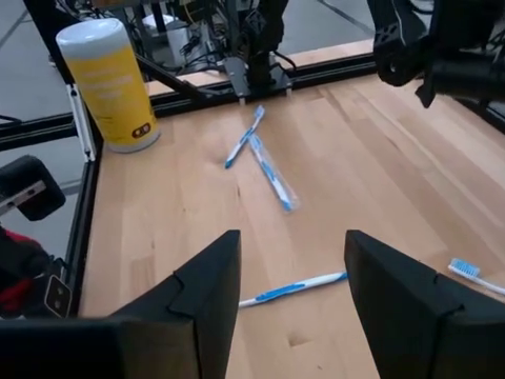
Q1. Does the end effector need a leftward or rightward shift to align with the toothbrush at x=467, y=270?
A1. Right.

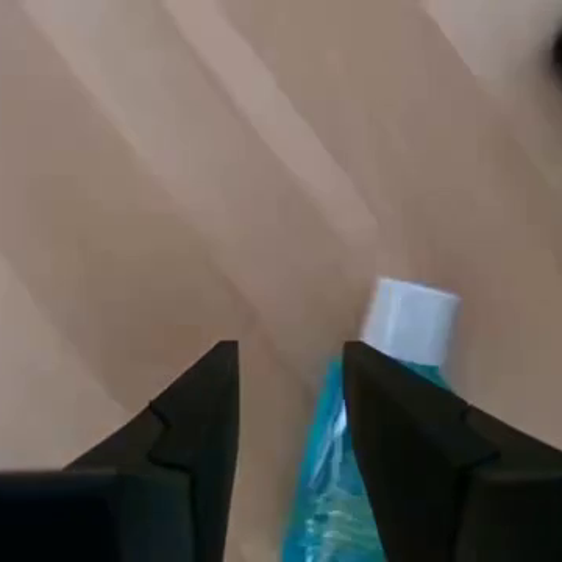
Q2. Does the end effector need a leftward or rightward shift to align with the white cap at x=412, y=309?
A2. Right.

